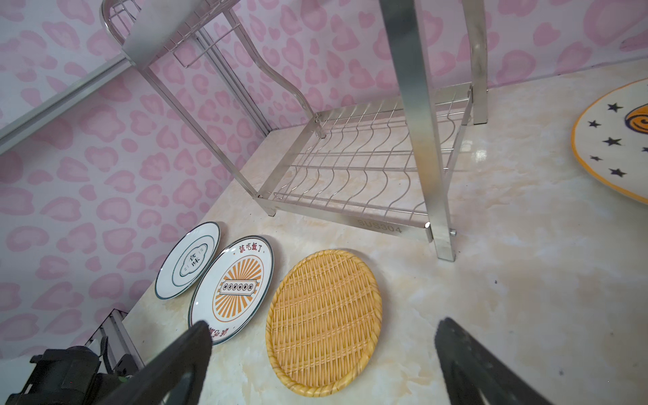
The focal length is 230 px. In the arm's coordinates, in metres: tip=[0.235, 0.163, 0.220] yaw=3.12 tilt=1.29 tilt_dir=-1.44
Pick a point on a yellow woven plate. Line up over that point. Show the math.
Yellow woven plate: pixel (325, 314)
Where the gripper would land: (423, 402)
Gap right in the image: about -0.106 m
Gap up in the image: about 0.095 m
Image right, in the arm's axes = (cos(yaw), sin(yaw)) = (cos(3.12), sin(3.12)) = (-1.000, 0.022)
Image up, in the arm's axes = (-sin(yaw), cos(yaw)) = (-0.022, -1.000)
Move = gap right * image right + gap up * image up = -0.106 * (-1.000, 0.022) + 0.095 * (-0.022, -1.000) = (0.104, -0.097) m
Target = tip + move = (0.235, 0.163) + (0.104, -0.097) = (0.339, 0.066) m
Distance to move = sqrt(0.104^2 + (-0.097)^2) = 0.142 m
Lined up before moving (within 0.02 m)? 0.142 >= 0.02, so no
